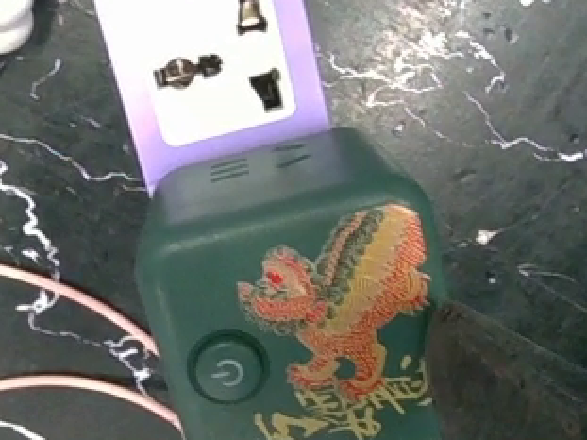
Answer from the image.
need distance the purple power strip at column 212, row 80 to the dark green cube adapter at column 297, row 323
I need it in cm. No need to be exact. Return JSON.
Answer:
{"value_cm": 7}
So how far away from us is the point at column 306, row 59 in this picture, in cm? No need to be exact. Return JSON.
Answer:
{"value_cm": 20}
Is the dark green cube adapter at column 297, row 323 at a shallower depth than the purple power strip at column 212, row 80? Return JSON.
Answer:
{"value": true}
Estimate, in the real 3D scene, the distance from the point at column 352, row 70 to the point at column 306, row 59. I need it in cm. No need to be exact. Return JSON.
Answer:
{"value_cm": 4}
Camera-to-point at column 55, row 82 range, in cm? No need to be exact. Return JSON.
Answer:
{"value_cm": 22}
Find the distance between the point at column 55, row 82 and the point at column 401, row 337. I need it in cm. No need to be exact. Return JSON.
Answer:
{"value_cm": 13}
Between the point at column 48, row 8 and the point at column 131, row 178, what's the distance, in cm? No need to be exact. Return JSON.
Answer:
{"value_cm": 5}
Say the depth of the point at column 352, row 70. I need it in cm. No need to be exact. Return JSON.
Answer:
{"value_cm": 23}
